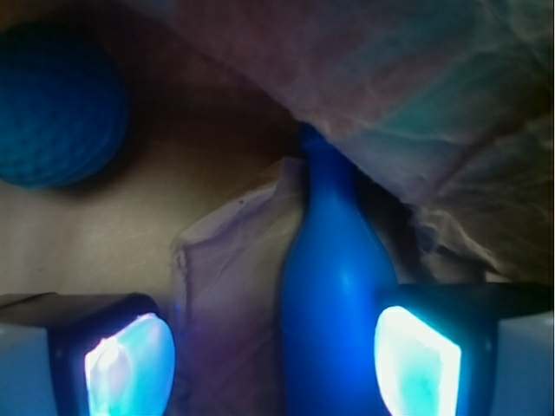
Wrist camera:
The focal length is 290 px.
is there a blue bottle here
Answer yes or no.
yes
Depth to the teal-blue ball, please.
That's 2.4 inches.
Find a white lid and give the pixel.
I don't see the white lid anywhere in the frame.
